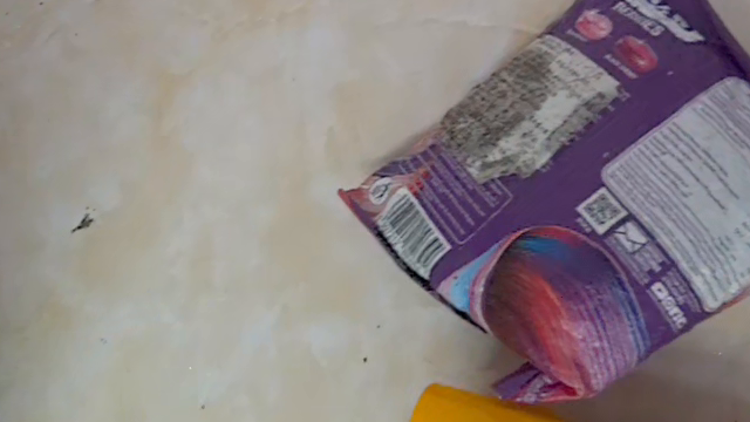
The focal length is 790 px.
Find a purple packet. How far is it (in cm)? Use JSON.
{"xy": [622, 182], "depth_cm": 26.0}
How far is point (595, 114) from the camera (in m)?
0.277
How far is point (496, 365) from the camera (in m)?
0.299
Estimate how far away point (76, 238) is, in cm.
39.8
